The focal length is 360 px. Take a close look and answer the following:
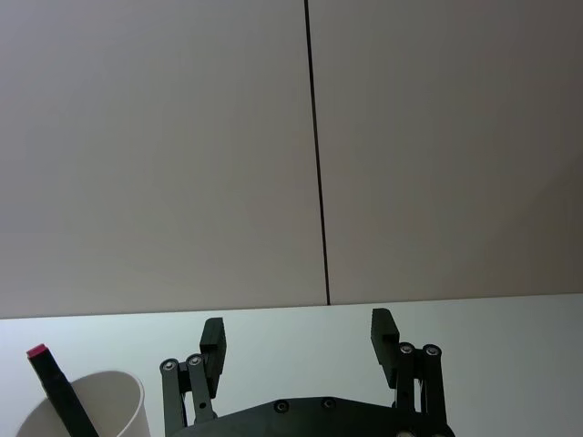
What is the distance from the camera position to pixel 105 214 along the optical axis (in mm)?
520

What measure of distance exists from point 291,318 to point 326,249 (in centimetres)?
11.6

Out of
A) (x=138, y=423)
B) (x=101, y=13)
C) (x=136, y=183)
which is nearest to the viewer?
(x=138, y=423)

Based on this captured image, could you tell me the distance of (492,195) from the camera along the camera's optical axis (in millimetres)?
458

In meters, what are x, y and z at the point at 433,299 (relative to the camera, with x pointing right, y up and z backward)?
(0.214, -0.120, -0.532)

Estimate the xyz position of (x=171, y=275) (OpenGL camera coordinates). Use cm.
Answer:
(-18.2, -8.7, -55.4)

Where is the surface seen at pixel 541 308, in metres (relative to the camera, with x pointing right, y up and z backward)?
(0.349, -0.124, -0.492)

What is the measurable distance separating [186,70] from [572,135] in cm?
46.4

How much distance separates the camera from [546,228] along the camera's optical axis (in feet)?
1.536

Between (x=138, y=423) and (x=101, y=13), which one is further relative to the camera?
(x=101, y=13)

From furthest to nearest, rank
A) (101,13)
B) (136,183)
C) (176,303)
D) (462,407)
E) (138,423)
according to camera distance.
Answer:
1. (176,303)
2. (136,183)
3. (101,13)
4. (462,407)
5. (138,423)

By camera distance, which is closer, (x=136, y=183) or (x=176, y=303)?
(x=136, y=183)

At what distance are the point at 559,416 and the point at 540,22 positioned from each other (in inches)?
16.06

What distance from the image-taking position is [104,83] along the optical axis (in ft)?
1.455

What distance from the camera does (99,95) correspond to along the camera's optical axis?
0.450 meters

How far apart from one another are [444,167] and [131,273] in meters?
0.479

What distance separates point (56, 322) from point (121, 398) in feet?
1.193

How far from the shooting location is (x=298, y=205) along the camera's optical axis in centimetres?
49.0

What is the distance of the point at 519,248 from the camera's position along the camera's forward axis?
1.590ft

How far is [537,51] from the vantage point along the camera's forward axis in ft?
1.265

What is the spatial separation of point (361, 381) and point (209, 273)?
264 millimetres

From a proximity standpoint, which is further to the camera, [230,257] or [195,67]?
[230,257]

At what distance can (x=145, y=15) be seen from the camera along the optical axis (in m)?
0.409
